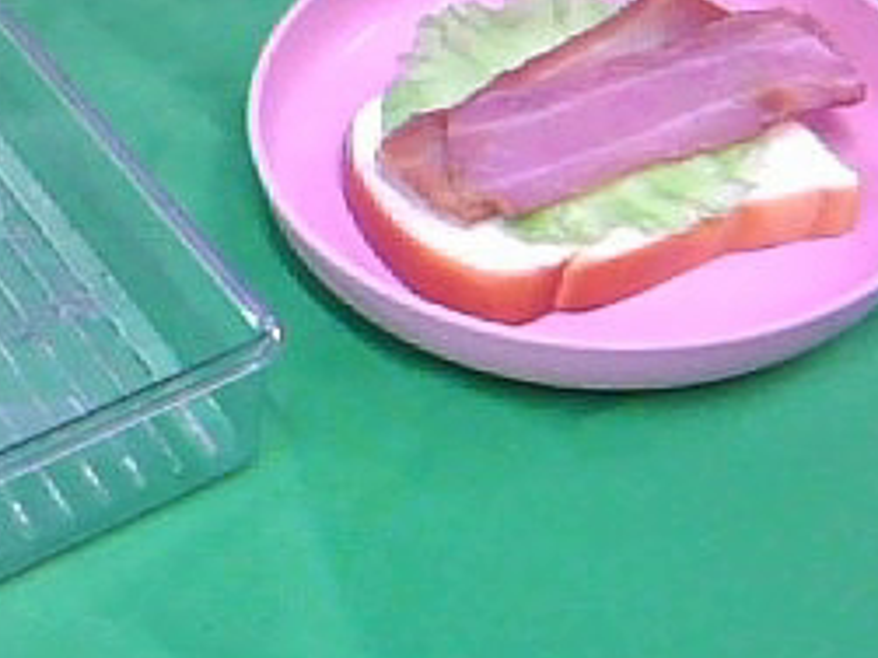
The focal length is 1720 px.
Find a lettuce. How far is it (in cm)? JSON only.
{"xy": [470, 40], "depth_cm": 54.3}
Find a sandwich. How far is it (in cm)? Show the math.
Pixel: (571, 145)
Endpoints: (350, 204), (853, 66)
Span in pixels = sqrt((853 - 350)^2 + (204 - 66)^2) = 522 px
Actual span ≈ 15.7 cm
Depth = focal length * actual span / span in pixels = 1720 * 15.7 / 522 = 51.7 cm
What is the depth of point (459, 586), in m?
0.44
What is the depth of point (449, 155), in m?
0.50
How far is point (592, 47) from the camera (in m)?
0.54
